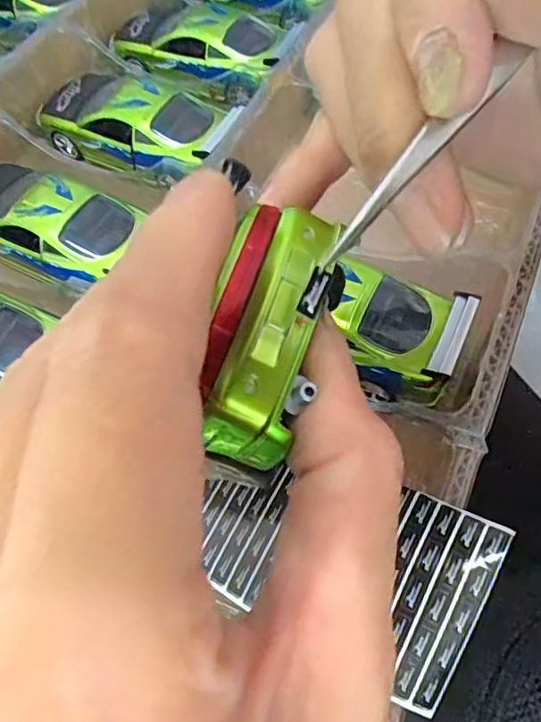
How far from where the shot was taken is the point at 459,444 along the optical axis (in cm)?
19.7

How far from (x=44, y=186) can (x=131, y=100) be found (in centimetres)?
7.2

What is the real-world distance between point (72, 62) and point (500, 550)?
0.352m

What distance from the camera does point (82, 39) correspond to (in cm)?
33.9

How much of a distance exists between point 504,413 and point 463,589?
38.0cm

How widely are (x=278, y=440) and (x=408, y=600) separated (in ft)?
0.294

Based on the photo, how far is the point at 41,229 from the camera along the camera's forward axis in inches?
10.48

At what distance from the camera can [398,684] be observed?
15.7cm

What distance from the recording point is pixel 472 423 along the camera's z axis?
20.0 centimetres

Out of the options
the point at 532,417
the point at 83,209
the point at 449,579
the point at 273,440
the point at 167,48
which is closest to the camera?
the point at 273,440

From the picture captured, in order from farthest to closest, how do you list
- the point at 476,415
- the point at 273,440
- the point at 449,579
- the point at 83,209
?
the point at 83,209, the point at 476,415, the point at 449,579, the point at 273,440

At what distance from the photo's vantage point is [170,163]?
302mm

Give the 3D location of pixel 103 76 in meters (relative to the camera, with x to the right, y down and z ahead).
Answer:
(-0.102, -0.172, 0.341)

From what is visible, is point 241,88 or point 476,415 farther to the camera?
point 241,88

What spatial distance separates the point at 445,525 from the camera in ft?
0.530

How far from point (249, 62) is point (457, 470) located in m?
0.268

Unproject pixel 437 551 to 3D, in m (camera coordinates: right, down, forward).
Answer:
(0.047, 0.054, 0.160)

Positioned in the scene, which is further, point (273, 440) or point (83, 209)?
point (83, 209)

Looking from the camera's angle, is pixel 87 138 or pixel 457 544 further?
pixel 87 138

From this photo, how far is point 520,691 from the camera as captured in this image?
36.7cm

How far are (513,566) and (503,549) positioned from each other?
1.037ft

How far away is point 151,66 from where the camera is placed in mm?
359

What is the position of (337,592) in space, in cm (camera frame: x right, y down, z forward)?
(1.0, 3.3, 8.0)
